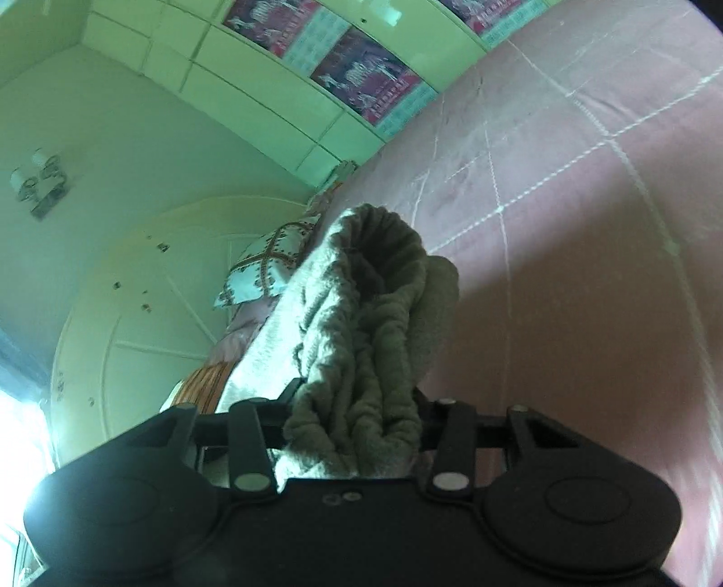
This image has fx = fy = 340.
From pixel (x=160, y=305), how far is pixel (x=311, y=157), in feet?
4.0 feet
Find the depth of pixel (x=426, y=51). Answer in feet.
4.1 feet
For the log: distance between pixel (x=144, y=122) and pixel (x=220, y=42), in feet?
2.1 feet
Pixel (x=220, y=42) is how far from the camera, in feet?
4.4 feet
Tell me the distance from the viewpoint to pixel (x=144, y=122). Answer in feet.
4.8 feet
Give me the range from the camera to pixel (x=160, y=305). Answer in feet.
4.1 feet
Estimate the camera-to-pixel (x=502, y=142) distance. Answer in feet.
1.4 feet
